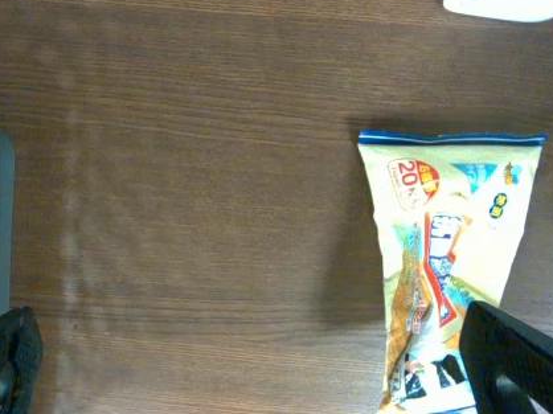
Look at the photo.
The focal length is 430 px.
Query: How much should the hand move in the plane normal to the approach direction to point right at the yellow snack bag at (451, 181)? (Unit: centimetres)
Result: Right: 14.7 centimetres, then down: 7.2 centimetres.
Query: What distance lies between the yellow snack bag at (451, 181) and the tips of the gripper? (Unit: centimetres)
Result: 27.1 centimetres.
